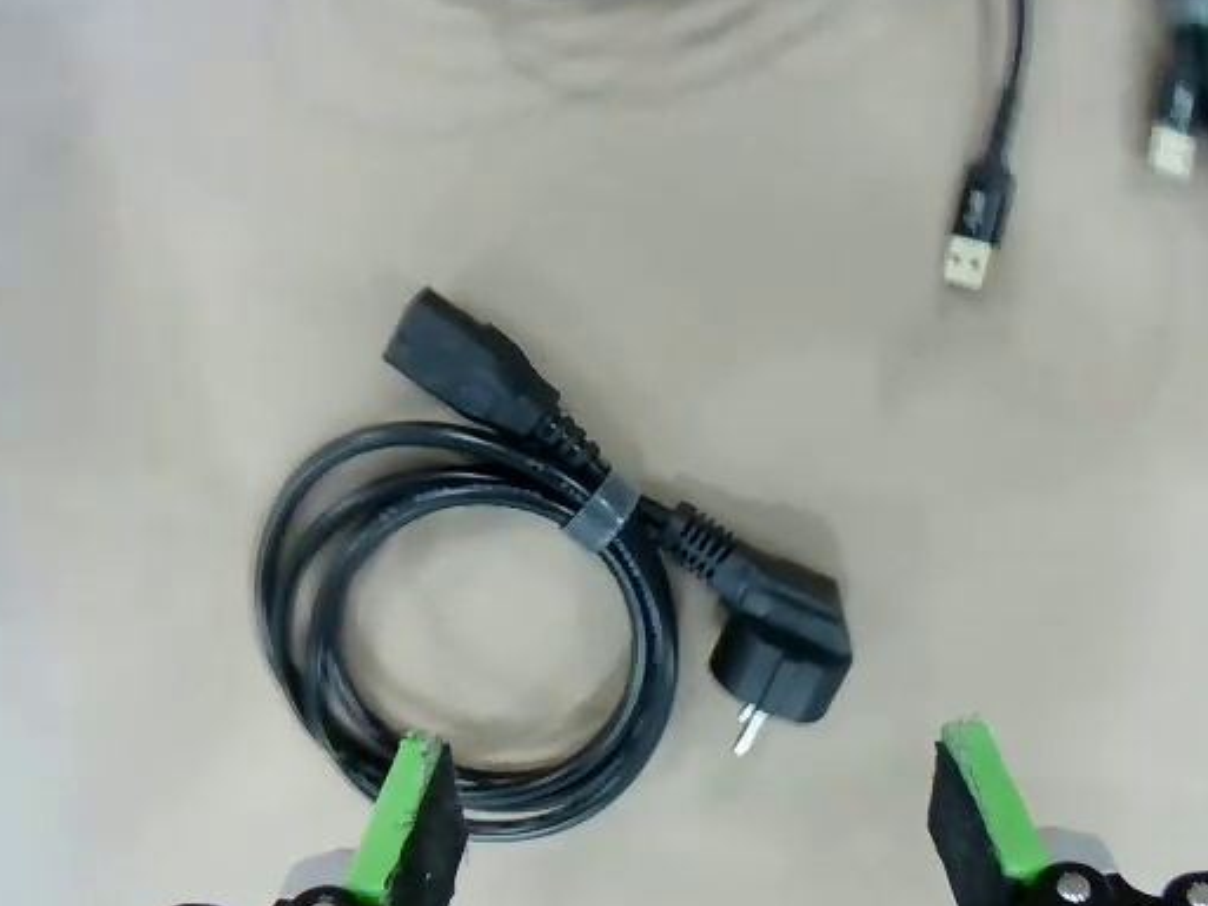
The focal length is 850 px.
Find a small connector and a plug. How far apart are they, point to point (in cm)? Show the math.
Small connector: at (985, 205), depth ≈ 20.9 cm
Plug: at (450, 354), depth ≈ 20.2 cm
Offset across the image ≈ 14.5 cm
Depth offset = 20.9 − 20.2 = 0.7 cm
Total distance = √(offset across the image² + depth offset²) = √(14.5² + 0.7²) = 14.5 cm
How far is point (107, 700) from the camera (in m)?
0.24
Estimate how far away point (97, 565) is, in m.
0.23
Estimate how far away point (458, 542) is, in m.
0.24
